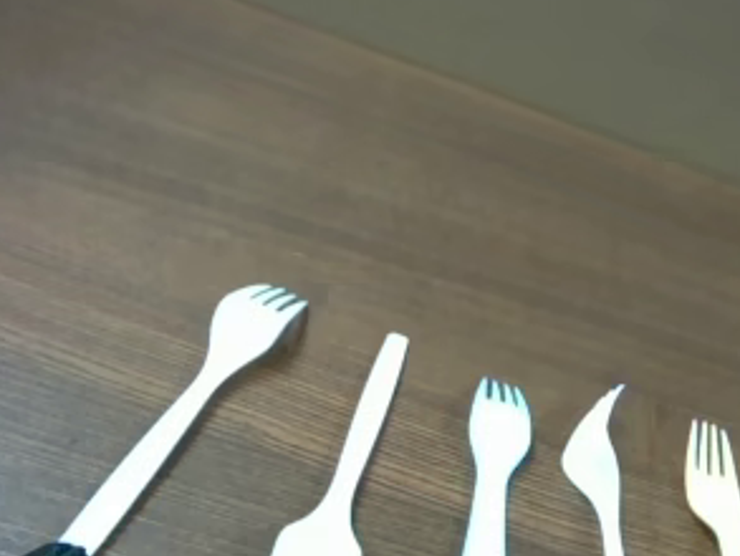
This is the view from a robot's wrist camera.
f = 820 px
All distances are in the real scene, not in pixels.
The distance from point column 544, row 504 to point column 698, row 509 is 2.7 inches.
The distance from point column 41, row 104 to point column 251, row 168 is 4.4 inches.
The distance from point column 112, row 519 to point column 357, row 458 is 3.4 inches.
